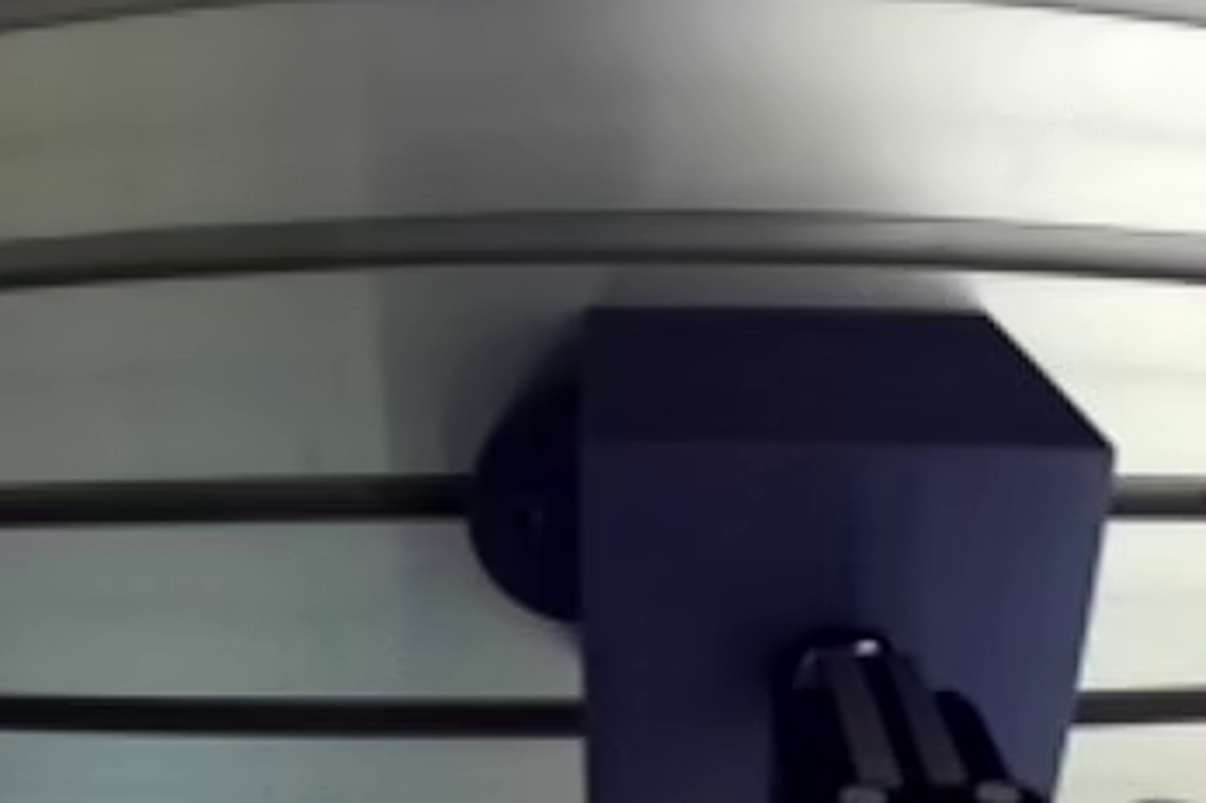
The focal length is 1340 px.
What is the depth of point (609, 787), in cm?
19.5
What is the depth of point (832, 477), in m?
0.18
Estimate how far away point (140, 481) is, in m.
0.25
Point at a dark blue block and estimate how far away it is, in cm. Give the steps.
Pixel: (846, 474)
Endpoints: (585, 580), (1092, 573)
Size in pixels = √((1092 - 585)² + (580 - 573)²) = 507 px
Physical size ≈ 7.2 cm
Distance = focal length × physical size / size in pixels = 1340 × 7.2 / 507 = 19.0 cm
